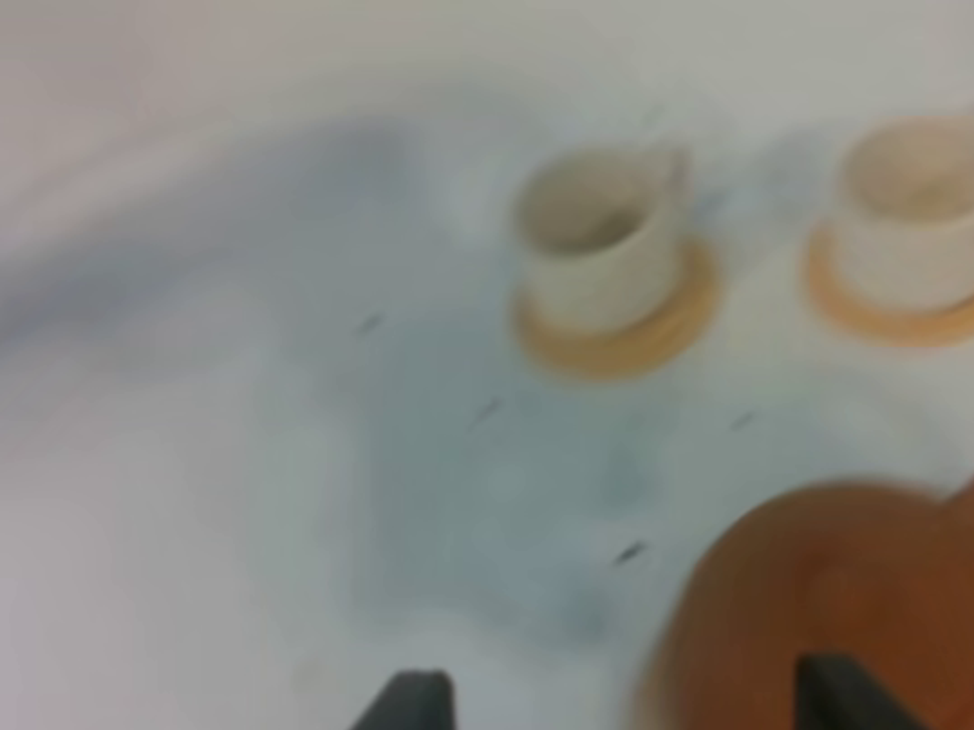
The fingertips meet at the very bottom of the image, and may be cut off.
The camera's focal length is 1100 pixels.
From the lens, the orange coaster at <920, 327> is about 348 millimeters away.
From the hand's current position, the orange coaster at <920, 327> is to the right.
